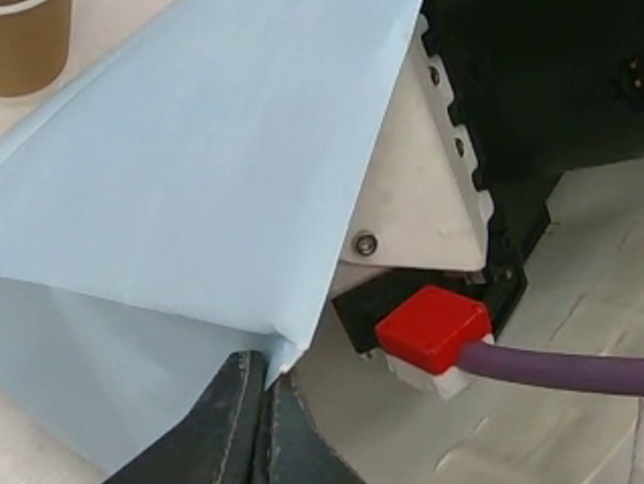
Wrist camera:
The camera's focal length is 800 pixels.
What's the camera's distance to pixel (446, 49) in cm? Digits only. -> 21
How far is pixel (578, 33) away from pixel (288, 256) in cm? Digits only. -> 11
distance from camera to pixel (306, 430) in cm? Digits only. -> 10
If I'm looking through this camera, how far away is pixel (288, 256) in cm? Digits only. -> 15
